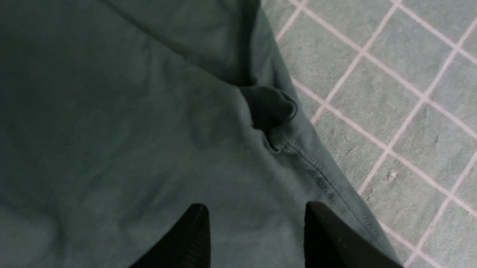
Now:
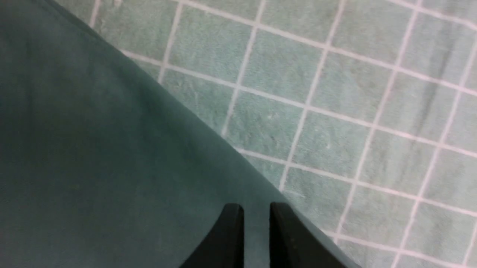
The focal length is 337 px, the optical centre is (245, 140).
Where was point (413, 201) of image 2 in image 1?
out of view
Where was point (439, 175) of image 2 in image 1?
out of view
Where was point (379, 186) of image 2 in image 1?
out of view
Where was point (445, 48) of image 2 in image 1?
out of view
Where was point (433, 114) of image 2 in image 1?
out of view
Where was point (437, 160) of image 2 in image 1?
out of view
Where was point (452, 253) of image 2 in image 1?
out of view
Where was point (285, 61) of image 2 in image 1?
out of view
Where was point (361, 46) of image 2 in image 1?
out of view
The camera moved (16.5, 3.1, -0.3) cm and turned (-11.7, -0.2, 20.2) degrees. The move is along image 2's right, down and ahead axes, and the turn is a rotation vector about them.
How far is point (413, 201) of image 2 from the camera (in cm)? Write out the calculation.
In image 1: out of view, so can't triangulate
Depth ~ 23.7 cm
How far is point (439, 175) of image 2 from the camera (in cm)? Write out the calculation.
In image 1: out of view, so can't triangulate
Depth ~ 23.6 cm
